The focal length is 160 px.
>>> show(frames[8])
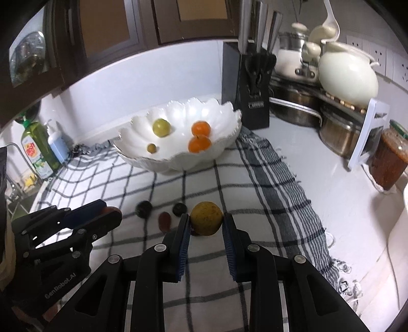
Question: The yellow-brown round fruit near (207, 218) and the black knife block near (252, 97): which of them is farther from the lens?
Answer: black knife block

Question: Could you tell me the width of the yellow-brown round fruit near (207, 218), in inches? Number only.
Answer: 1.0

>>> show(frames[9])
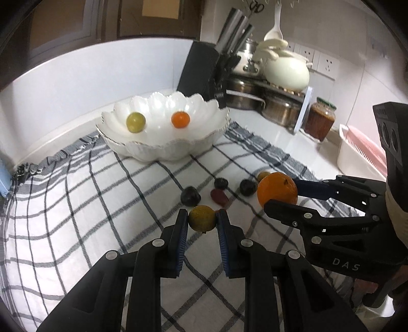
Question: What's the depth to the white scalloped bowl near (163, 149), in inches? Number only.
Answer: 8.7

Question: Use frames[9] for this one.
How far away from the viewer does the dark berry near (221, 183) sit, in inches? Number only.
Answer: 9.7

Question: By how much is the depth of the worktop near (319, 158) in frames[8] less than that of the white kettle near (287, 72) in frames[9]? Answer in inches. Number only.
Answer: 2.2

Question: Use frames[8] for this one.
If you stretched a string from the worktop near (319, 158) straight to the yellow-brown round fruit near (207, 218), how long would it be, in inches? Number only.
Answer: 12.1

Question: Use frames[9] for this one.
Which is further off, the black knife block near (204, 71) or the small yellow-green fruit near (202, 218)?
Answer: black knife block

